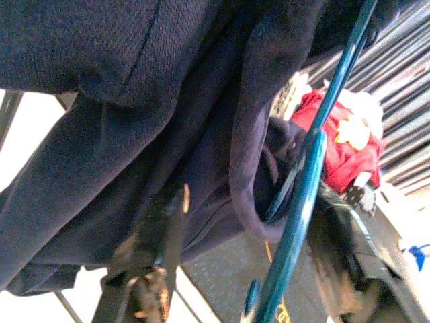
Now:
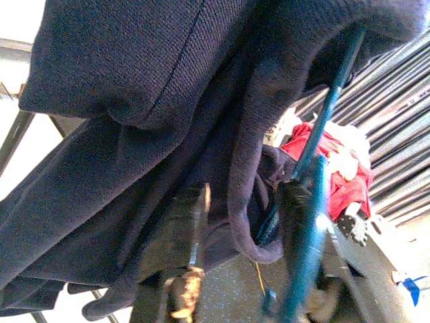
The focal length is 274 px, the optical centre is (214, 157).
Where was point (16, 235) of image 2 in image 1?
out of view
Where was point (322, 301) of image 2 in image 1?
moved
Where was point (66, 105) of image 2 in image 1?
moved
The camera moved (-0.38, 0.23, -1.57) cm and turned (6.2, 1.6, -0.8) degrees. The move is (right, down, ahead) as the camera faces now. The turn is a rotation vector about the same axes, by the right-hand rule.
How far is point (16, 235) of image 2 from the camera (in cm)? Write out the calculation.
Same point in image 1: out of view, so can't triangulate
Estimated depth: about 12.4 cm
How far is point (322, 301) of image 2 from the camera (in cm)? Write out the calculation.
Same point in image 1: it moved, so can't triangulate
Estimated depth: about 6.5 cm
